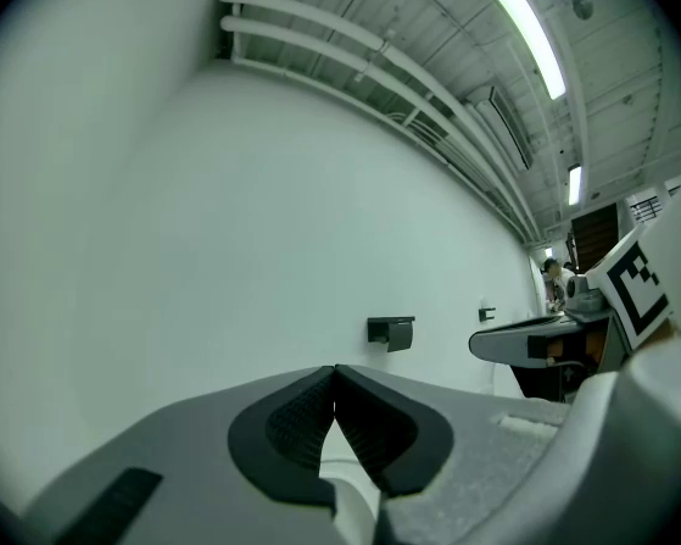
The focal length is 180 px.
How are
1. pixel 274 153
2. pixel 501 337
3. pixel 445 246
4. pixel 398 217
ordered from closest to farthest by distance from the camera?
pixel 501 337 < pixel 274 153 < pixel 398 217 < pixel 445 246

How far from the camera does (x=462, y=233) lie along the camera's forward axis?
133.7 cm

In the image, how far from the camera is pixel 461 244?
1274 millimetres

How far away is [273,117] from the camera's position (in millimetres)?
749

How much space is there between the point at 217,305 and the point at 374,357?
0.607 metres

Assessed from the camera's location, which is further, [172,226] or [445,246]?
[445,246]

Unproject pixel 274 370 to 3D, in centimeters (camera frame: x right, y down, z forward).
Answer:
(-20.8, 31.1, 52.7)

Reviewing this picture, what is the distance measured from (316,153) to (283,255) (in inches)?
22.62

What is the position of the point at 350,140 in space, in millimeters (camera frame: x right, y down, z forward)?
(62, -800, 975)

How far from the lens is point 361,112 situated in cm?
115.0

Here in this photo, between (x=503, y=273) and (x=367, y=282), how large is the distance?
1.901m

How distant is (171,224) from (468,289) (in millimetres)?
1660

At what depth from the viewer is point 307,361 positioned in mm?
583

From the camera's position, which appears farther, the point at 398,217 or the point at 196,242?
the point at 398,217

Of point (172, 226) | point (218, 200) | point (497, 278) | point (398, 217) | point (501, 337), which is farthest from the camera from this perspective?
point (497, 278)

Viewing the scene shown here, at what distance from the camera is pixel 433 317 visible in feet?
3.028

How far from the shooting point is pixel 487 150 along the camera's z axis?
1348mm

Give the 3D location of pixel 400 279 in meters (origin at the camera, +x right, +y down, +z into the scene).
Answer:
(0.290, 0.036, 0.871)

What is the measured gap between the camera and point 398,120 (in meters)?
1.285

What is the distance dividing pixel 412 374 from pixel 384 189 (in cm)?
98.9

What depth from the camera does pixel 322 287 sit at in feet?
2.208

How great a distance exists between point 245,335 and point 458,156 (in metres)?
2.322
